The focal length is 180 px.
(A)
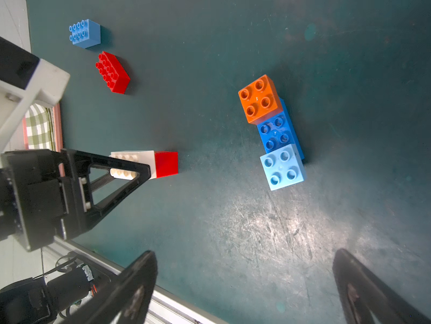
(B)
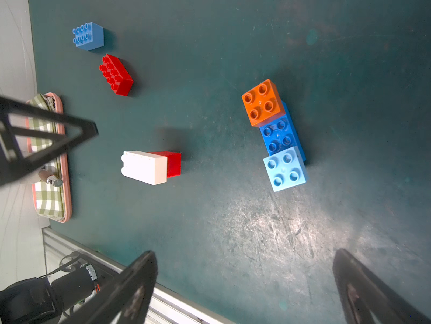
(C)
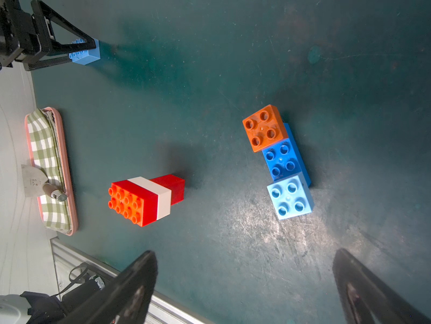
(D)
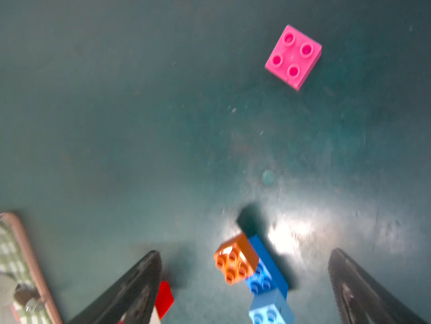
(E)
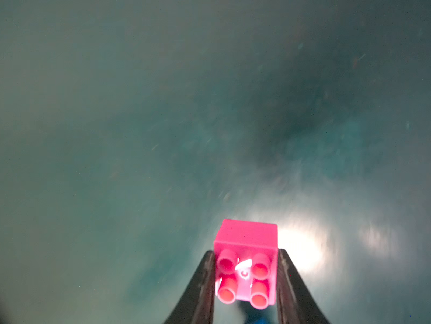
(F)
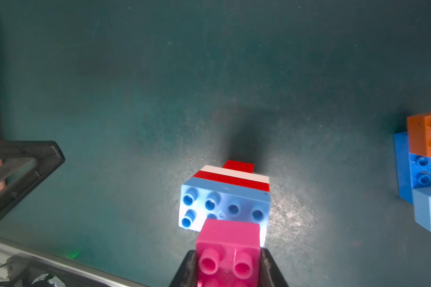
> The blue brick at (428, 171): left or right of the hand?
right
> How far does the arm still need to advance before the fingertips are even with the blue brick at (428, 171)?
approximately 82 mm
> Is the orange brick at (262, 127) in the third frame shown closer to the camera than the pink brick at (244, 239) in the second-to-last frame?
no
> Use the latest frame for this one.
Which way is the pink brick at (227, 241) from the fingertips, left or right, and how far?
3 mm to the right
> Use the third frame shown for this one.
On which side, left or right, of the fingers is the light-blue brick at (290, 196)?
right
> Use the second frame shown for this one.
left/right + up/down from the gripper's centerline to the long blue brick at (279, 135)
41 mm to the right / 24 mm up
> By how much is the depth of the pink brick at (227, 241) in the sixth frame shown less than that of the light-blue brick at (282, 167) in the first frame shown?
80 mm
